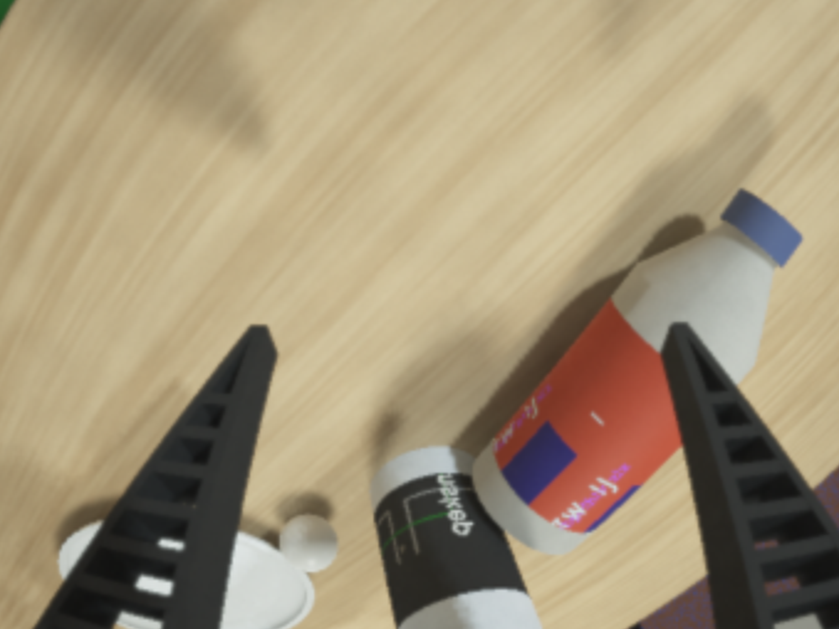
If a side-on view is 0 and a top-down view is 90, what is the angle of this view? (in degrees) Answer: 54
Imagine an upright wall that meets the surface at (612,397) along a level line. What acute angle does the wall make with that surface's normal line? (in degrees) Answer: 58
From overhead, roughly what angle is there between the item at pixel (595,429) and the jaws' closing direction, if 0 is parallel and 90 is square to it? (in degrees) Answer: 55
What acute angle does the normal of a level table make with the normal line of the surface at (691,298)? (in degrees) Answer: 65
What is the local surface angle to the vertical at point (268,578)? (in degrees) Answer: 88
